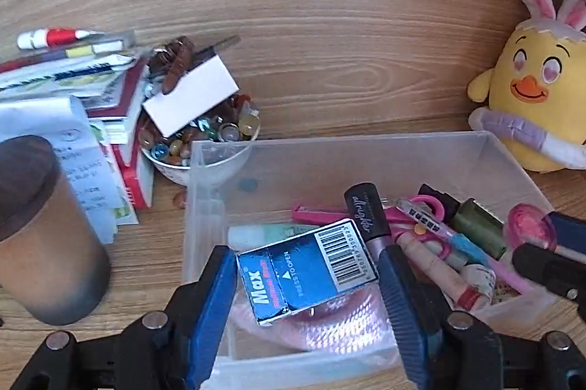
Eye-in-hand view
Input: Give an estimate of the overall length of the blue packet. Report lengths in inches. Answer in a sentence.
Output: Measured end to end, the blue packet is approximately 1.8 in.
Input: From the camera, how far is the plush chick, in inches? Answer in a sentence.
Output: Measured from the camera, the plush chick is 11.6 in away.
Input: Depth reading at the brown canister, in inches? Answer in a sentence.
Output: The camera sees the brown canister at a depth of 5.2 in.
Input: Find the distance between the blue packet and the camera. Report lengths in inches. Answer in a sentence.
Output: From where the picture was taken, the blue packet is about 4.6 in away.
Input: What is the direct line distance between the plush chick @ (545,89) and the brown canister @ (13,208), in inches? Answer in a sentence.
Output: The estimated distance from the brown canister @ (13,208) to the plush chick @ (545,89) is 17.6 in.
